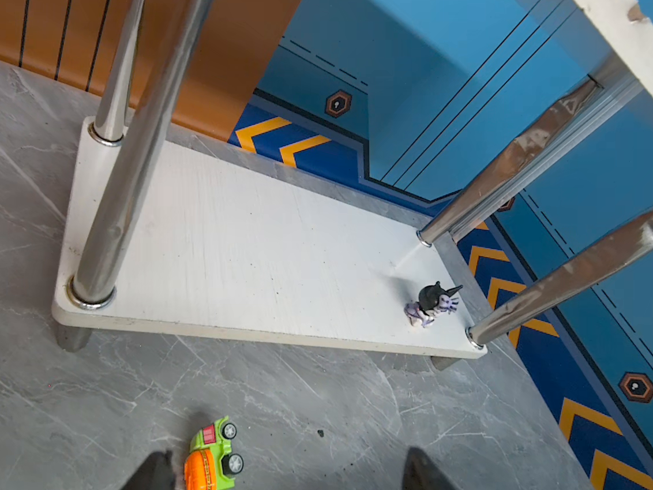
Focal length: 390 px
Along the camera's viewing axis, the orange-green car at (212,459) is 0.275 meters out.
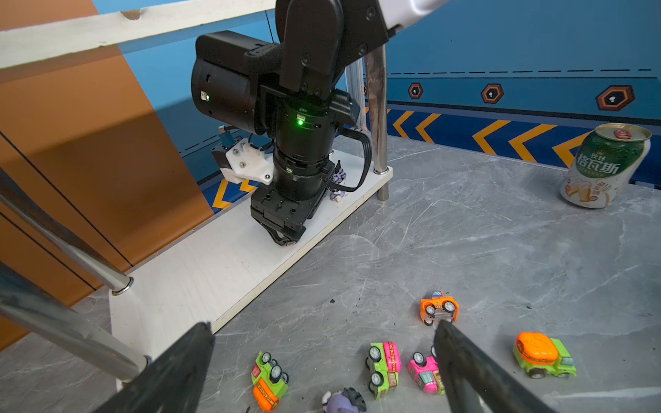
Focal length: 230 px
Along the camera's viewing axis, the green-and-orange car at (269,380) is 0.265 meters out.
